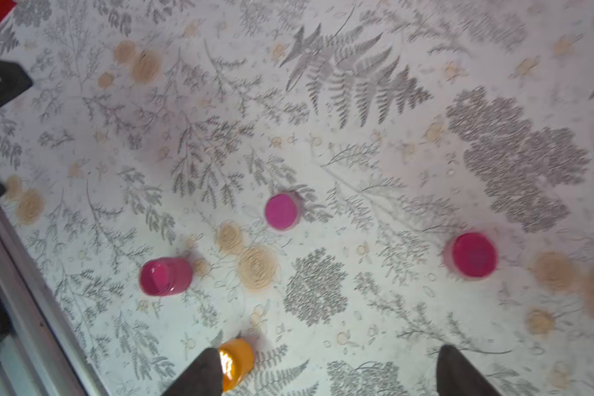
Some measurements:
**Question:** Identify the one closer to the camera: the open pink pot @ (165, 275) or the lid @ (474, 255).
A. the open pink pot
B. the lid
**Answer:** B

